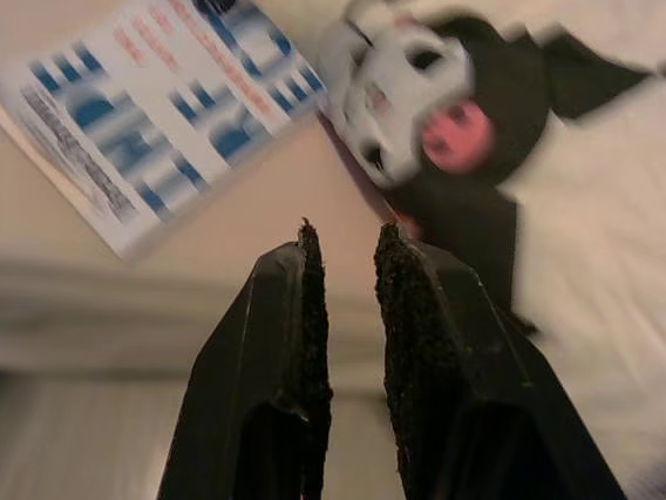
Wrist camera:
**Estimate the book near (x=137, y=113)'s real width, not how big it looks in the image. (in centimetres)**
18.3

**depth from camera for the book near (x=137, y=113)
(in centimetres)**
31.3

